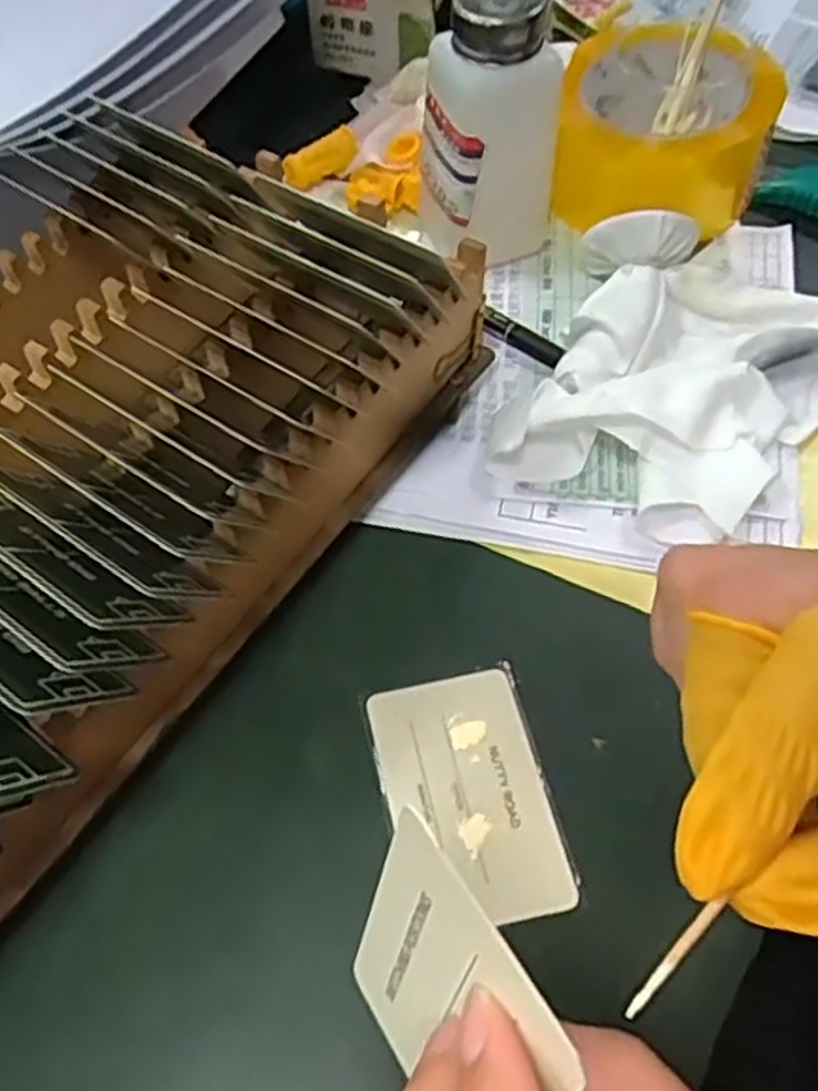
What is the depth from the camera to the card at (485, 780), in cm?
30.9
